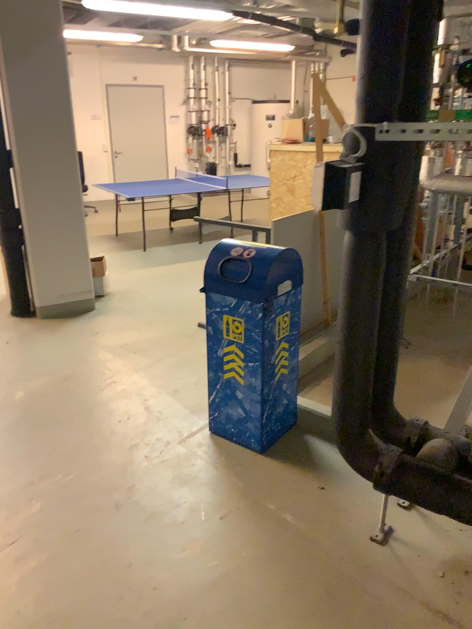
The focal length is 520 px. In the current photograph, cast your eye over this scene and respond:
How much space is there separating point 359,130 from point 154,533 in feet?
5.86

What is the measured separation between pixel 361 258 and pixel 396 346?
20.8 inches

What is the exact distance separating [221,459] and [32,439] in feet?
3.46

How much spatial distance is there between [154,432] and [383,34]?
222 centimetres

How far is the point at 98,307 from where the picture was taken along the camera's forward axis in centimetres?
484

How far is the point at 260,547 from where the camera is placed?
2.15 metres

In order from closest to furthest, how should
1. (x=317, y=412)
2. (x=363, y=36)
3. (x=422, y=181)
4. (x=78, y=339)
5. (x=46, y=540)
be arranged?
(x=363, y=36) → (x=46, y=540) → (x=317, y=412) → (x=422, y=181) → (x=78, y=339)

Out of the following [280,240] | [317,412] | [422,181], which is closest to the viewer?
[317,412]

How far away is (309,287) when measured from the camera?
422cm

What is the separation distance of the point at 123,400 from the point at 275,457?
3.50 ft

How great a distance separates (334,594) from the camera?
1938 millimetres

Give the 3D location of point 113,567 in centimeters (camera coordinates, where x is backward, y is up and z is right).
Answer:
(-206, -102, -48)

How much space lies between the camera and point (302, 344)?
393 centimetres

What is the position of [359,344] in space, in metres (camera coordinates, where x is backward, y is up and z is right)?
(-1.98, -0.14, 0.47)

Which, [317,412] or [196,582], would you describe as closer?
[196,582]

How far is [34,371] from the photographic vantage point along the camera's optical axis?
365cm

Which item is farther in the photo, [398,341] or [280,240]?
[280,240]

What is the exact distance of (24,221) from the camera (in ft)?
14.6

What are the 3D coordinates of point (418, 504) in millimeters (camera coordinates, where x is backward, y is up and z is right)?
(-2010, -753, 702)

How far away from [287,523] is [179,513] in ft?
1.58

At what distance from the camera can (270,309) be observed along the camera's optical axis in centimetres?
255

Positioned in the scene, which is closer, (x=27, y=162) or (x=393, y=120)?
(x=393, y=120)

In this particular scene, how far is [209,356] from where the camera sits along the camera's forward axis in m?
2.84
